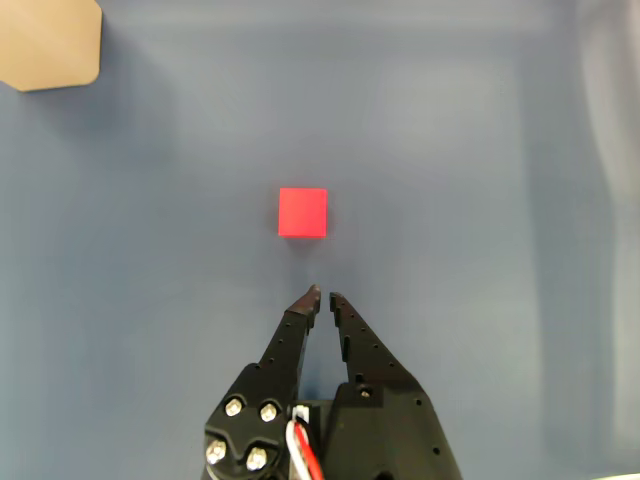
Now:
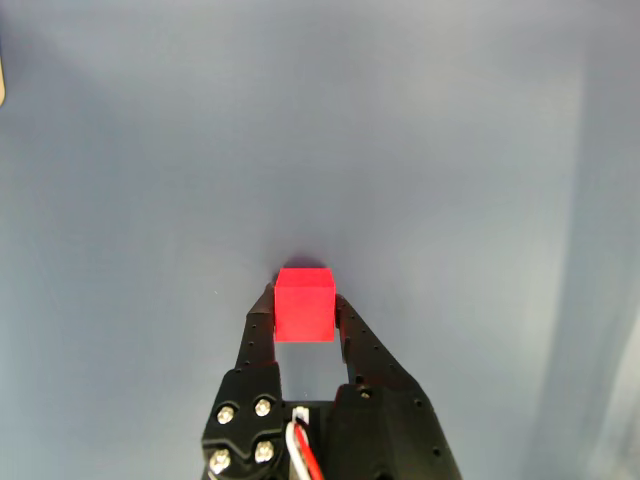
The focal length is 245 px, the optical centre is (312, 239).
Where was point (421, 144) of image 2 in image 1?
[400, 138]
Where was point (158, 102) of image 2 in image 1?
[198, 111]
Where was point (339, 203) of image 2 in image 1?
[337, 183]
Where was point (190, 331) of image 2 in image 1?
[207, 293]
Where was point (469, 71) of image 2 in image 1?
[431, 87]
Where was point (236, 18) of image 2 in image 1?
[259, 57]
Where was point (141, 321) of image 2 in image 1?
[164, 284]
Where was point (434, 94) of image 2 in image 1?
[406, 103]
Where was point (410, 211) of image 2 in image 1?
[396, 189]
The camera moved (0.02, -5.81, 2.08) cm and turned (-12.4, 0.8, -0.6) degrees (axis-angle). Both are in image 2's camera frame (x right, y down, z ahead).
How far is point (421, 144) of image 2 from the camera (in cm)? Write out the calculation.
Same point in image 1: (400, 138)
Lens distortion: small
Corrected for the turn = (400, 138) rotated by (12.4, -0.8, 0.6) degrees = (408, 71)
Disparity in y = 71 - 144 = -73 px
Pixels from centre = 71 - 239 = -168 px
Depth = (focal length · move down - pixels from centre · move ahead) / disparity = (245 · (-5.81) - (-168) · 2.08) / (-73) = (-1423.45 - (-349.44)) / (-73) = -1074.01 / (-73) = 14.7 cm
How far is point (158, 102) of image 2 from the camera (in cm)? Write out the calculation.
Same point in image 1: (198, 111)
Lens distortion: small
Corrected for the turn = (198, 111) rotated by (12.4, -0.8, 0.6) degrees = (177, 31)
Disparity in y = 31 - 102 = -71 px
Pixels from centre = 31 - 239 = -208 px
Depth = (focal length · move down - pixels from centre · move ahead) / disparity = (245 · (-5.81) - (-208) · 2.08) / (-71) = (-1423.45 - (-432.64)) / (-71) = -990.81 / (-71) = 14.0 cm
